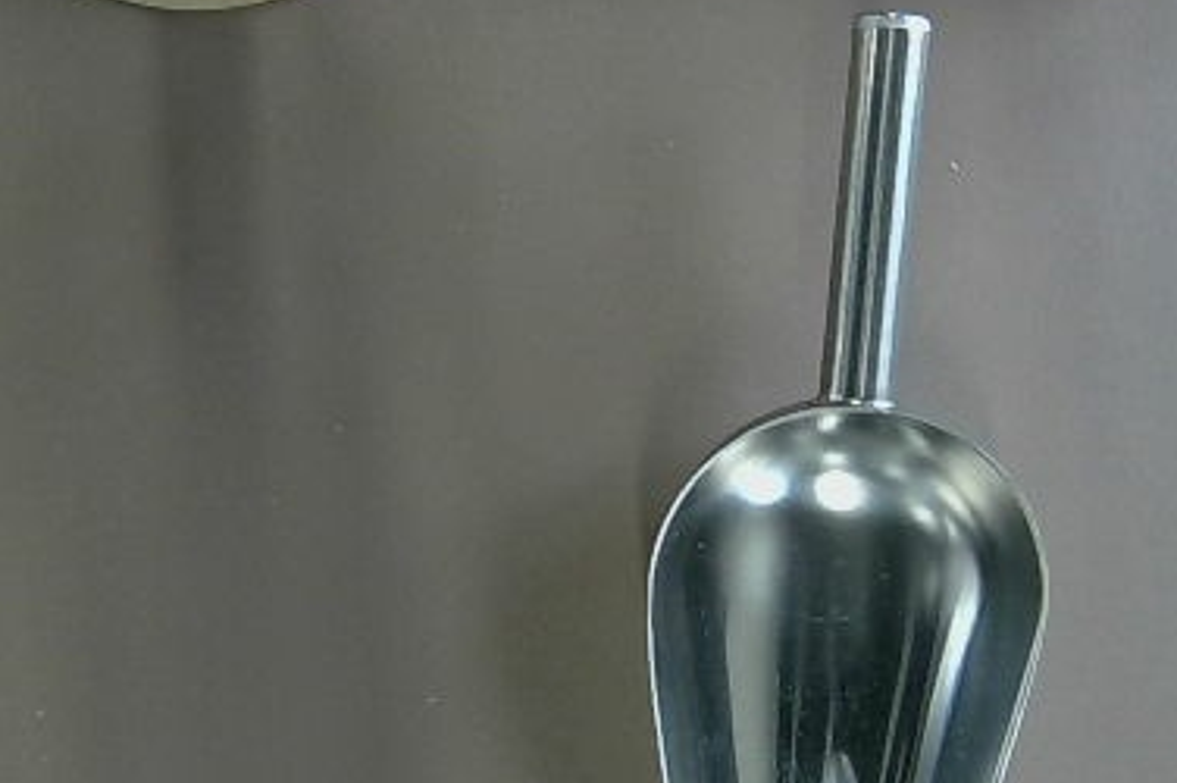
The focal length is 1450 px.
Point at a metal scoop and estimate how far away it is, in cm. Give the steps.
Location: (843, 587)
Opposite edges: (690, 479), (1006, 479)
Apparent size = 1006 - 690 = 316 px
True size ≈ 7.6 cm
Depth = focal length * true size / apparent size = 1450 * 7.6 / 316 = 34.9 cm
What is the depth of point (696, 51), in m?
0.400
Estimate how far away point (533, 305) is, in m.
0.396
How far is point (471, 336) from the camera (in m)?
0.396
